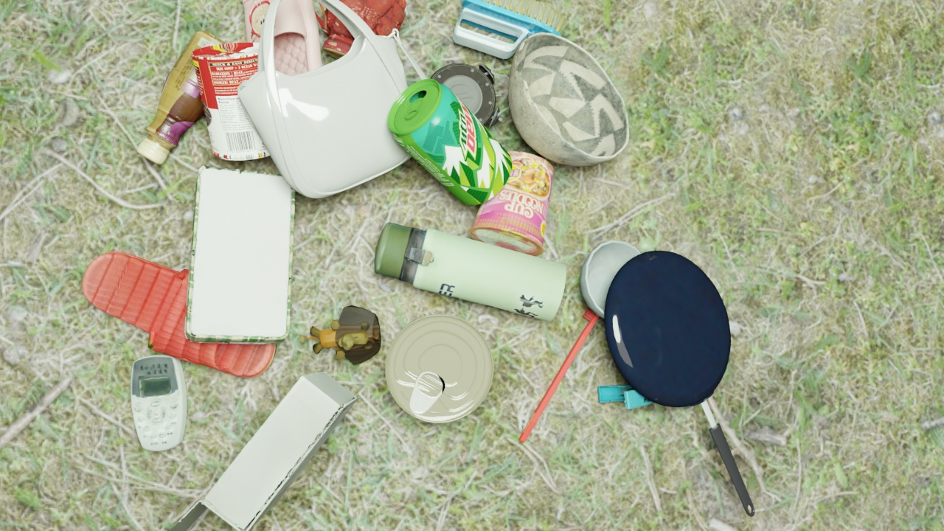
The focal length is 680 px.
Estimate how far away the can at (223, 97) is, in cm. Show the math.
Opposite edges: (224, 43), (235, 160)
Physical span parallel to the image plane ≈ 13.8 cm
Span in pixels = sqrt((235 - 224)^2 + (160 - 43)^2) = 118 px
Depth = focal length * physical span / span in pixels = 680 * 13.8 / 118 = 79.5 cm
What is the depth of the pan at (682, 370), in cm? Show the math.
Opposite edges: (639, 253), (752, 515)
Physical span parallel to the image plane ≈ 35.7 cm
Span in pixels = sqrt((752 - 639)^2 + (515 - 253)^2) = 285 px
Depth = focal length * physical span / span in pixels = 680 * 35.7 / 285 = 85.2 cm
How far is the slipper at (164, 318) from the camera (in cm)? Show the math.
Opposite edges: (99, 255), (257, 374)
Physical span parallel to the image plane ≈ 23.7 cm
Span in pixels = sqrt((257 - 99)^2 + (374 - 255)^2) = 198 px
Depth = focal length * physical span / span in pixels = 680 * 23.7 / 198 = 81.4 cm
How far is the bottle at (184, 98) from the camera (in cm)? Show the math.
Opposite edges: (211, 35), (155, 164)
Physical span parallel to the image plane ≈ 17.0 cm
Span in pixels = sqrt((211 - 155)^2 + (164 - 35)^2) = 141 px
Depth = focal length * physical span / span in pixels = 680 * 17.0 / 141 = 82.0 cm
